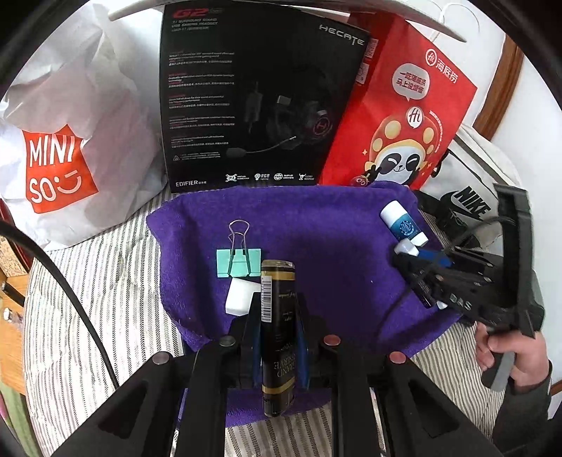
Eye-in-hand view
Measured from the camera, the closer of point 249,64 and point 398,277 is point 249,64.
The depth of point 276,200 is 23.8 cm.
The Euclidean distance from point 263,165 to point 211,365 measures 23.8 cm.
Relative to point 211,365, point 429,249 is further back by 19.1 cm.
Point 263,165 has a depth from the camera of 25.7 cm.
